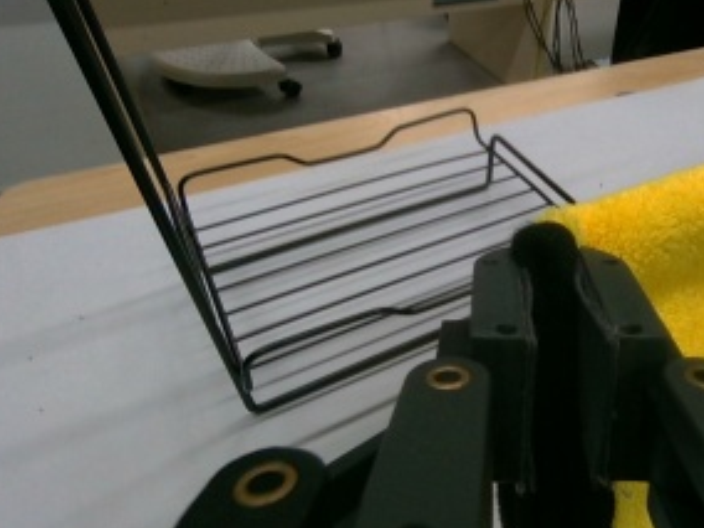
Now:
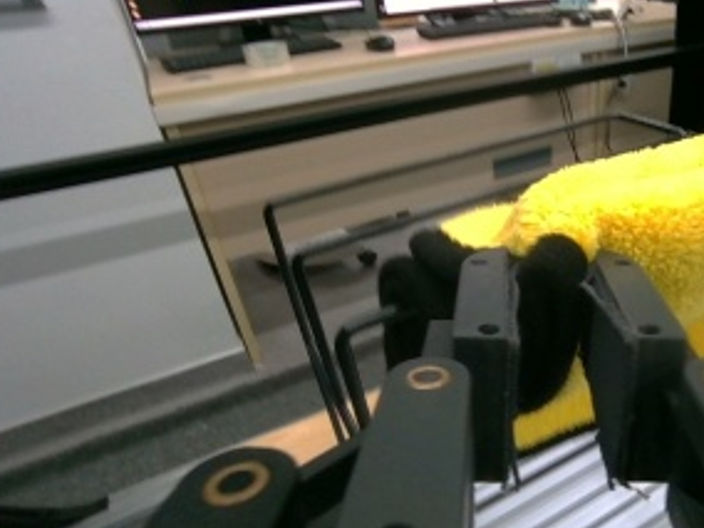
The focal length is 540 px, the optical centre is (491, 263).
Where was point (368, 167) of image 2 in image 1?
out of view
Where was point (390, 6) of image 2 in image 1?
out of view
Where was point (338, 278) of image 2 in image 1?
[256, 106]
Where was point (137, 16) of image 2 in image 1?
out of view
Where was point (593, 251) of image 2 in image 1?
moved
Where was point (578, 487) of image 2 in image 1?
[444, 227]
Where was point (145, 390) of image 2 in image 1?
hidden
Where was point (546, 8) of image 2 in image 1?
out of view
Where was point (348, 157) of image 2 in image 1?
out of view
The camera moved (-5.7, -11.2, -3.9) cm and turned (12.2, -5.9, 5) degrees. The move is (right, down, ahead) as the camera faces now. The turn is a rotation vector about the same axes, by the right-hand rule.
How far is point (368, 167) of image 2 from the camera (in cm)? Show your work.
In image 1: out of view, so can't triangulate
Depth by eye ≈ 142.3 cm
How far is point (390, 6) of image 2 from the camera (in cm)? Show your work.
In image 1: out of view, so can't triangulate
Depth by eye ≈ 161.4 cm
